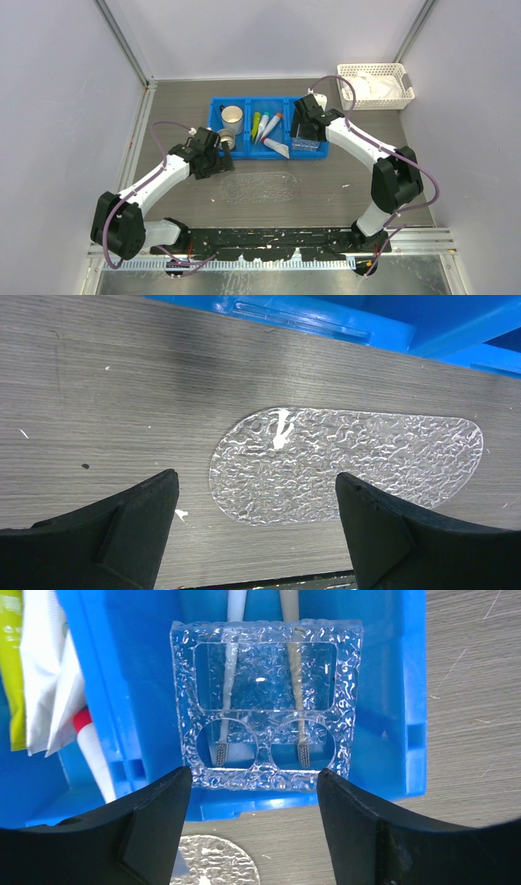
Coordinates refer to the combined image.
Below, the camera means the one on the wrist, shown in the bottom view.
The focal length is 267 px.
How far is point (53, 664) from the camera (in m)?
0.208
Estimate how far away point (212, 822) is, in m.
0.272
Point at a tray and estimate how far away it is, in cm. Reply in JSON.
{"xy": [266, 715], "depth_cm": 15.1}
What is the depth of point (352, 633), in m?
0.132
